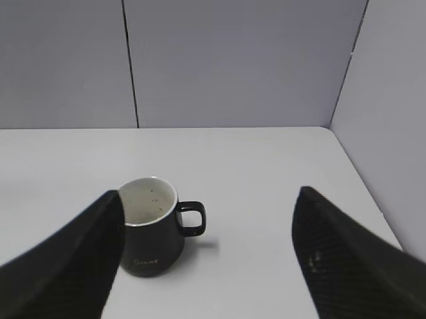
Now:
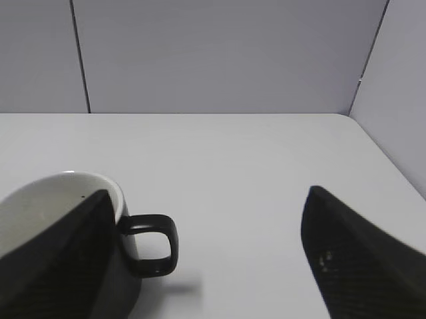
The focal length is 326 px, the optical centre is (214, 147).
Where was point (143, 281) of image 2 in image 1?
[185, 239]
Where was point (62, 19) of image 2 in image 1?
[122, 66]
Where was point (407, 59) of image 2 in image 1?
[364, 94]
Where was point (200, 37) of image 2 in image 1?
[217, 75]
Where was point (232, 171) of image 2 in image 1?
[239, 172]
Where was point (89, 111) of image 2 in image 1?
[138, 126]
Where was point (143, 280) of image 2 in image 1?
[185, 238]
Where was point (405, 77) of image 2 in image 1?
[363, 106]
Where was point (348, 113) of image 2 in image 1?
[329, 127]
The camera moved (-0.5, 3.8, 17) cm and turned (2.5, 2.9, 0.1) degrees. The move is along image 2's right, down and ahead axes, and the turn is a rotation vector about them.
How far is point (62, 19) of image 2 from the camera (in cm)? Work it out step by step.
Same point in image 1: (122, 66)
Lens distortion: small
Without the rotation = (122, 66) rotated by (-2.5, -2.9, -0.1) degrees = (105, 80)
Parallax in y = 80 − 19 = 61 px
Pixels from centre = 80 − 147 = -67 px
Depth = (focal length × move down − pixels from centre × move ahead) ÷ parallax = (326 × 3.8 − (-67) × 17) ÷ 61 = (1238.8 − (-1139)) ÷ 61 = 2377.8 ÷ 61 = 39.0 cm
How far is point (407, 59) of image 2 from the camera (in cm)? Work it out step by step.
Same point in image 1: (364, 94)
Lens distortion: small
Without the rotation = (364, 94) rotated by (-2.5, -2.9, -0.1) degrees = (344, 109)
Parallax in x = 344 − 407 = -63 px
Pixels from centre = 344 − 214 = 130 px
Depth = (focal length × move right − pixels from centre × move ahead) ÷ parallax = (326 × (-0.5) − 130 × 17) ÷ (-63) = (-163 − 2210) ÷ (-63) = -2373 ÷ (-63) = 37.7 cm
